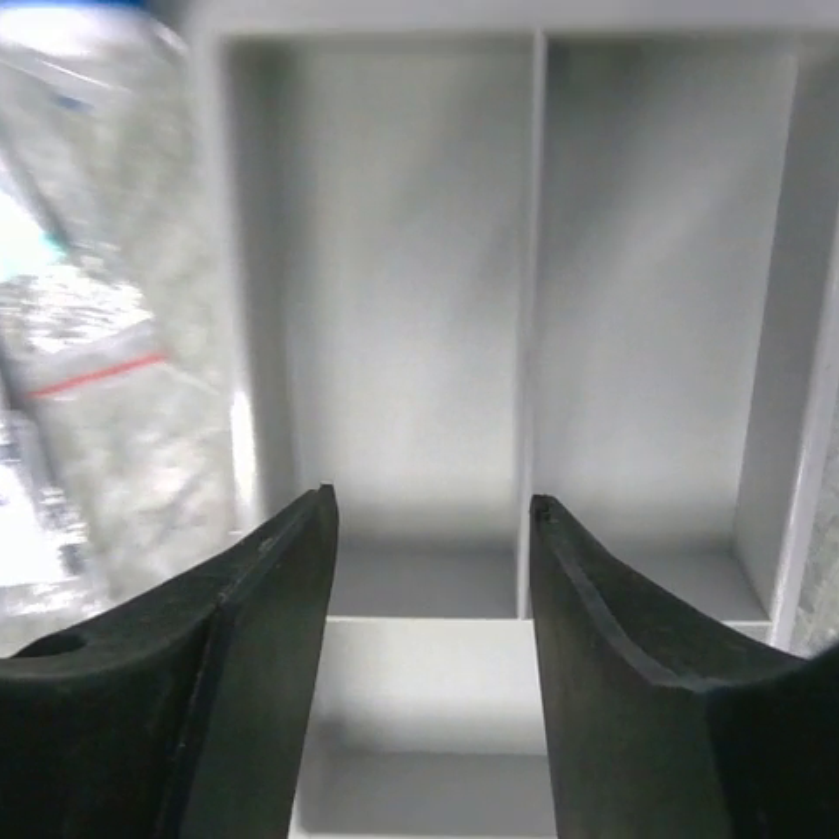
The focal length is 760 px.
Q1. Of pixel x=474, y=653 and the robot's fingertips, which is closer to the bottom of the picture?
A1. pixel x=474, y=653

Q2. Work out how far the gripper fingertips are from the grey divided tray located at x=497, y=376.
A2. 7.2 centimeters

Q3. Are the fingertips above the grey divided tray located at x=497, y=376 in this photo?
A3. no

